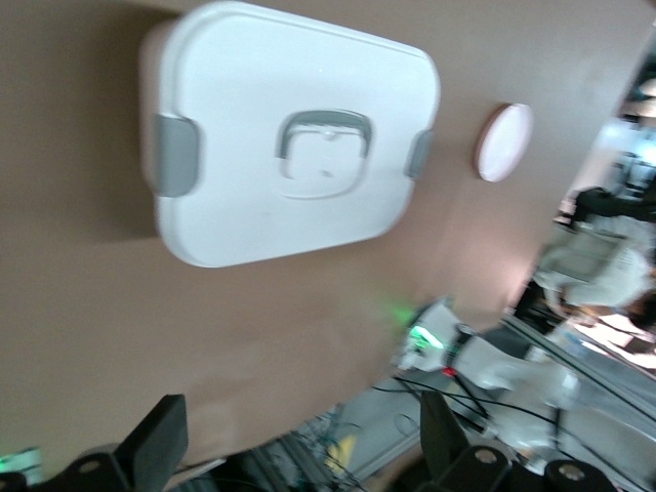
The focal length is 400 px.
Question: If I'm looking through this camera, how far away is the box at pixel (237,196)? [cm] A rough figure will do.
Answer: About 38 cm

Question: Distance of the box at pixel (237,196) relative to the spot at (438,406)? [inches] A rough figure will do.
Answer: About 12 in

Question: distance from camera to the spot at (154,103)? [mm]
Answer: About 322 mm

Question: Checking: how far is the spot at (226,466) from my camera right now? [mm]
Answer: About 871 mm

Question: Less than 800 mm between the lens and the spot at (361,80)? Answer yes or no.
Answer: Yes

